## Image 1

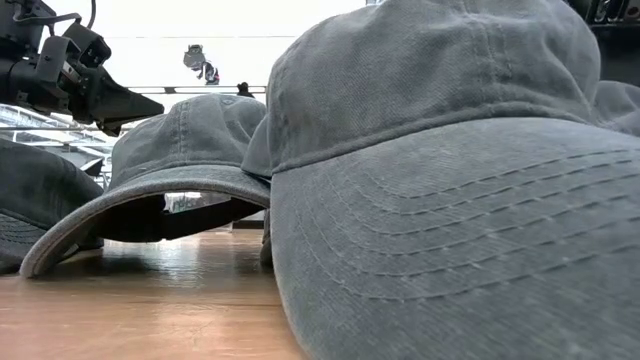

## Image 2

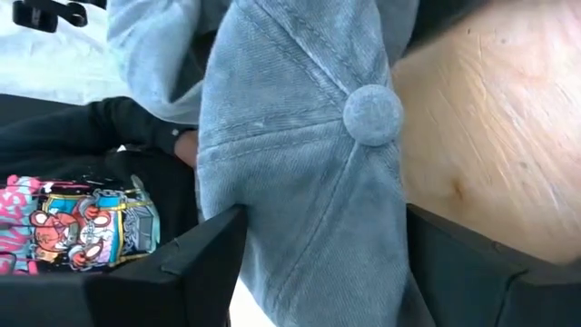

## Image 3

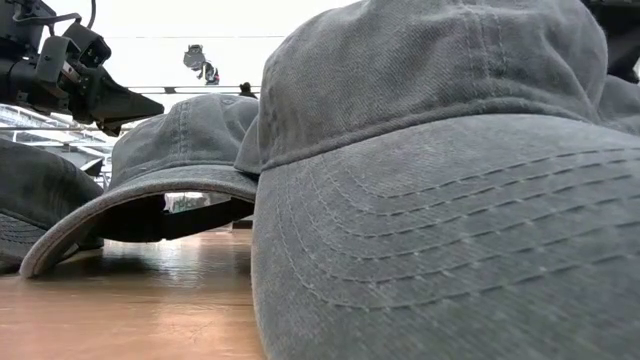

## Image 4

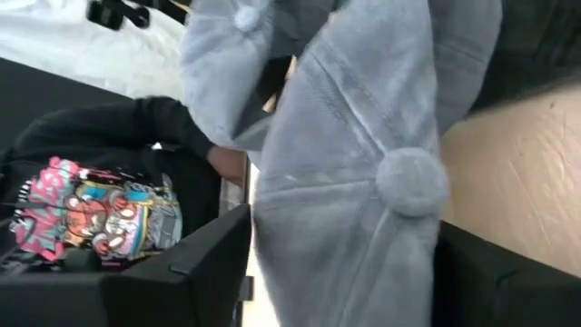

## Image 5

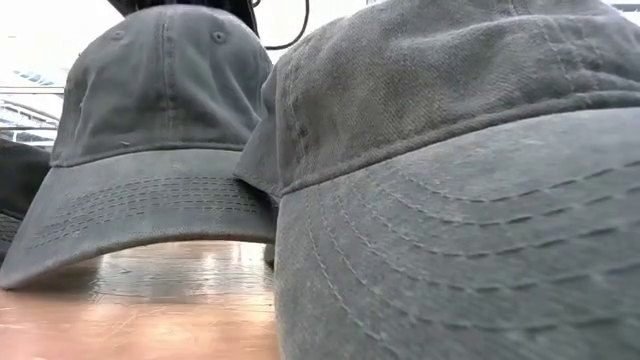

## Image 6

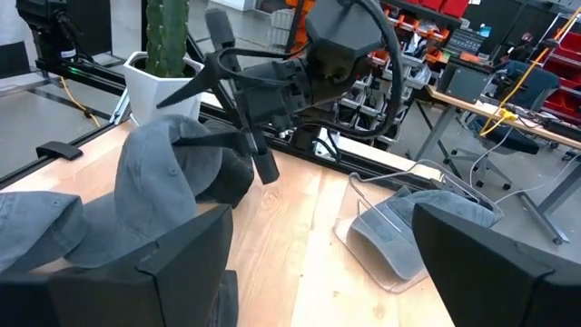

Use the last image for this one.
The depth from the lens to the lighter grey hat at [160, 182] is 28.2 cm.
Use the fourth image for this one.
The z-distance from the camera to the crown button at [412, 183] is 7.7 cm.
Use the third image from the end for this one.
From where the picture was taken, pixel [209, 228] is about 8.2 cm away.
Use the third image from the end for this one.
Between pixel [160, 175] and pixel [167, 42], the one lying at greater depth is pixel [167, 42].
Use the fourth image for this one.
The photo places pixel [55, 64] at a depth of 172.7 cm.
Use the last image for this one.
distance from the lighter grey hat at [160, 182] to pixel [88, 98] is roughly 252.6 cm
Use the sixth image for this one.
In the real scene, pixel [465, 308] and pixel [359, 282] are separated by 38.0 cm, point to point.
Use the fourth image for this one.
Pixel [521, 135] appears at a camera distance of 16.1 cm.
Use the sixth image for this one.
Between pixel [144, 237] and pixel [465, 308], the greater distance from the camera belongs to pixel [144, 237].
